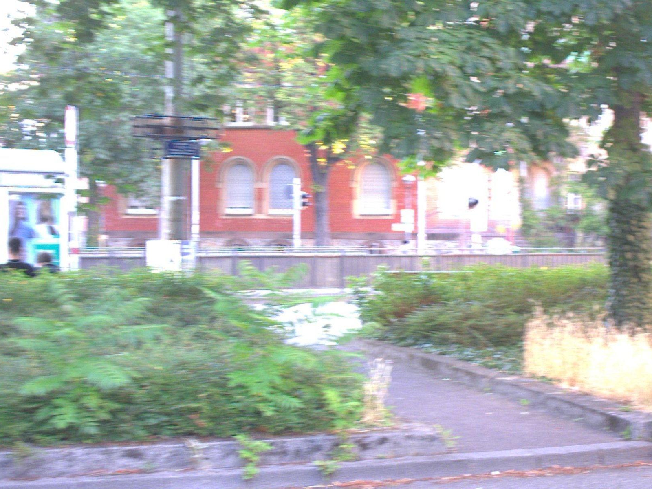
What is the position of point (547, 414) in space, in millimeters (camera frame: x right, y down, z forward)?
(1751, 1337, 11042)

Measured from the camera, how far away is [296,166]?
6364 centimetres

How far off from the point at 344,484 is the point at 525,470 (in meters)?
1.28

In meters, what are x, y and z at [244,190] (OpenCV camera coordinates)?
(-3.74, -2.47, 64.20)

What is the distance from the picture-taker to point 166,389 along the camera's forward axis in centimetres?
877

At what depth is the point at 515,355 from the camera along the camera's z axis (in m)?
13.7

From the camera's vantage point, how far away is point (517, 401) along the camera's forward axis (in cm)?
1172

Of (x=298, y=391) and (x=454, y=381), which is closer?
(x=298, y=391)

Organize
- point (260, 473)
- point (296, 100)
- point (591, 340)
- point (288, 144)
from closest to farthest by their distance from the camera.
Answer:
point (260, 473)
point (591, 340)
point (296, 100)
point (288, 144)

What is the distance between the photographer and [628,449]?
31.0 ft

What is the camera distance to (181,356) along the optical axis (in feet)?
30.3

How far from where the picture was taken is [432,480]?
28.8 ft

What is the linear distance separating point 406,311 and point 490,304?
1.02 meters

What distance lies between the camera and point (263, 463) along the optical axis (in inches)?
335

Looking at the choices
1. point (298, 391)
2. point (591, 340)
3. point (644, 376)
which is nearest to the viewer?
point (298, 391)

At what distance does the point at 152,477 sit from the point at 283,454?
0.87m

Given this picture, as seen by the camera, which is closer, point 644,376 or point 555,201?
point 644,376

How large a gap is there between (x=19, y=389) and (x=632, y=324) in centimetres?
687

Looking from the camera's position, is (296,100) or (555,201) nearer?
(296,100)

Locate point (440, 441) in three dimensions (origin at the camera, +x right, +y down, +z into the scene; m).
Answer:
(0.74, 1.27, 9.05)

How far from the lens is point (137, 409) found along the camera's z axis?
8624 mm

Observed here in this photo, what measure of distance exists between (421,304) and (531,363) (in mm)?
2854

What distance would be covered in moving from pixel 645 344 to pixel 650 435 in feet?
4.35
